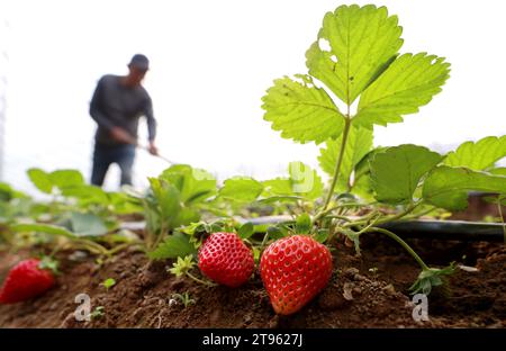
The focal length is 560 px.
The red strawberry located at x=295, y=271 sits 11.4 inches from the camera.
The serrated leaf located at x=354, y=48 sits 12.6 inches from the camera.
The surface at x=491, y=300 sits 11.7 inches from the camera.
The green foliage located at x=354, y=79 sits 12.9 inches from the camera.
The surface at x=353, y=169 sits 15.4 inches from the camera.
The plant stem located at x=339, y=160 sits 13.9 inches from the camera.
